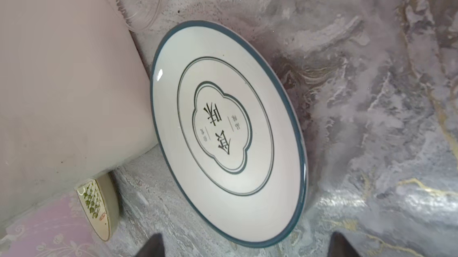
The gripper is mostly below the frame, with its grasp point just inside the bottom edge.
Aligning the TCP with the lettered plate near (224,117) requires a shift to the left.
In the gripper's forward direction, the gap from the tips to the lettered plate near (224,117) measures 0.135m.
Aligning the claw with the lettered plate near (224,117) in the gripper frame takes 0.014m left and 0.034m down.
